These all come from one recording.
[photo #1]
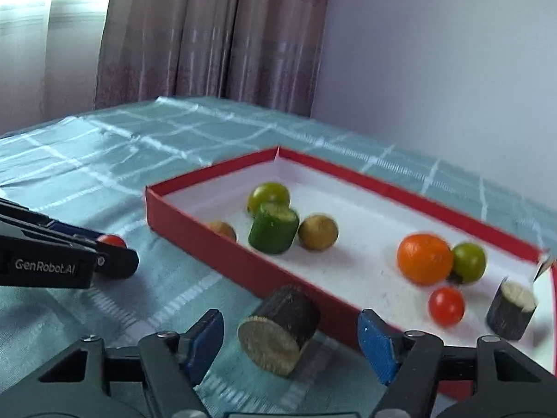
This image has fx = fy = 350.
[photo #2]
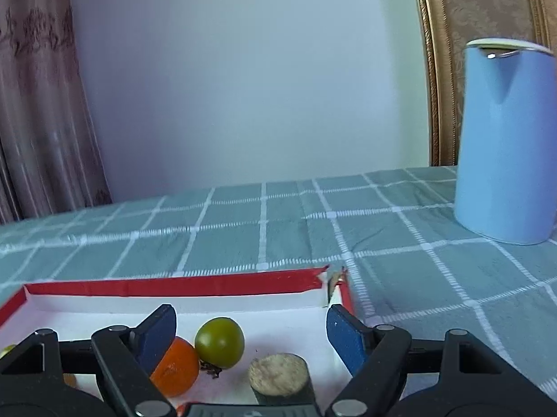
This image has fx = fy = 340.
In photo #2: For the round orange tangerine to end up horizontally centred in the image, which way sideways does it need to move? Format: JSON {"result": "right"}
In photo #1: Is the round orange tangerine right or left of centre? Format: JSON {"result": "right"}
